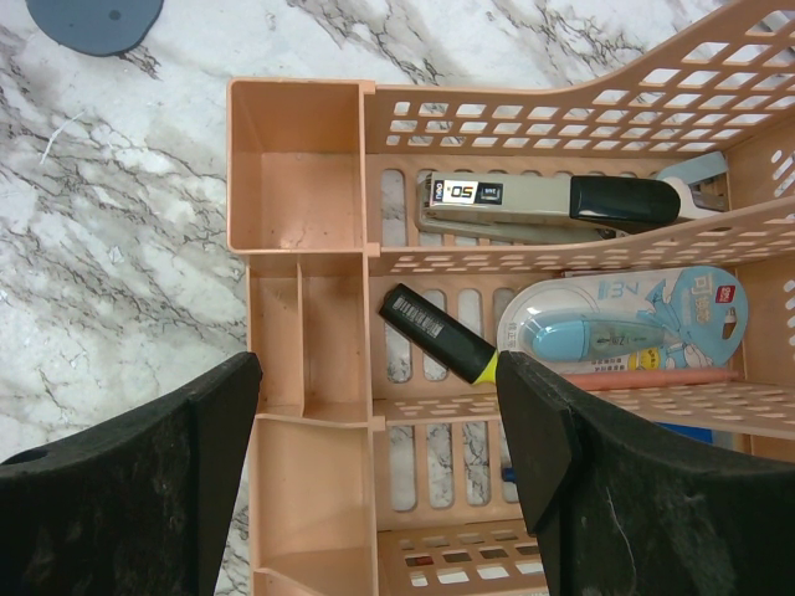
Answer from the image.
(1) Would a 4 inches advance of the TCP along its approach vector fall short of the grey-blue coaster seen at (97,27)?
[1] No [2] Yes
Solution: [2] Yes
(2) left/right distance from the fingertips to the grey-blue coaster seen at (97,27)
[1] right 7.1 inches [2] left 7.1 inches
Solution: [2] left 7.1 inches
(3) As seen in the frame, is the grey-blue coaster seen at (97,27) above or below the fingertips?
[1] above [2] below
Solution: [1] above
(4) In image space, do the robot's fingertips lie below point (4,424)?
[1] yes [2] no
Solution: [2] no
